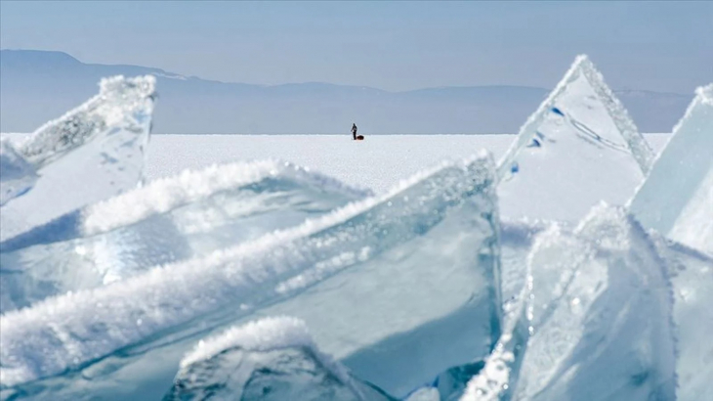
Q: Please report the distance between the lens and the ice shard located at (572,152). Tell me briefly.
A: The ice shard located at (572,152) appears at a camera distance of 4.089 m.
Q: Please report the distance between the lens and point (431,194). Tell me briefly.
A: Point (431,194) appears at a camera distance of 2.948 m.
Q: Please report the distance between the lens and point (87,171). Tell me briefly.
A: Point (87,171) appears at a camera distance of 3.726 m.
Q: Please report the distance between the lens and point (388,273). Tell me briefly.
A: Point (388,273) appears at a camera distance of 2.949 m.
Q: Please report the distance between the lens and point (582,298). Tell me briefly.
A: Point (582,298) appears at a camera distance of 3.011 m.
